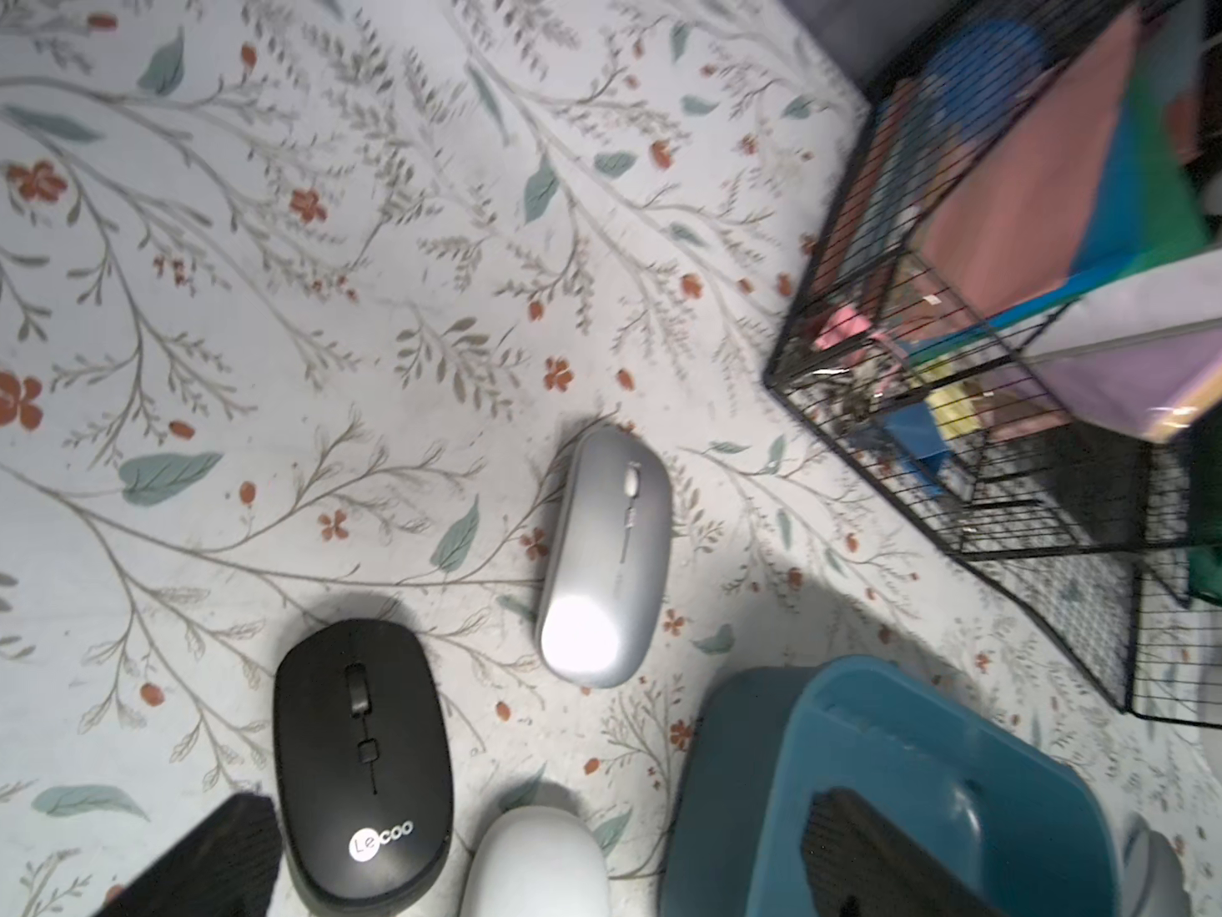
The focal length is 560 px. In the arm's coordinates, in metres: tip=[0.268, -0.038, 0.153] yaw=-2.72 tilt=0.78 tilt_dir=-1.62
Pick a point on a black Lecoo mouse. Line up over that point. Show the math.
Black Lecoo mouse: at (364, 761)
Spot straight below the gripper: (398, 716)
Gap right in the image ≈ -0.012 m
Gap up in the image ≈ -0.012 m
Image right, in the arm's axes = (cos(yaw), sin(yaw)) = (cos(-2.72), sin(-2.72)) = (-0.912, -0.409)
Image up, in the arm's axes = (-sin(yaw), cos(yaw)) = (0.409, -0.912)
Move = gap right · image right + gap up · image up = -0.012 · (-0.912, -0.409) + (-0.012) · (0.409, -0.912) = (0.006, 0.016) m
Goal = tip + move = (0.268, -0.038) + (0.006, 0.016) = (0.274, -0.022) m
Distance to move = √(0.006² + 0.016²) = 0.017 m
Already lined up (within 0.02 m)? 0.017 < 0.02, so yes
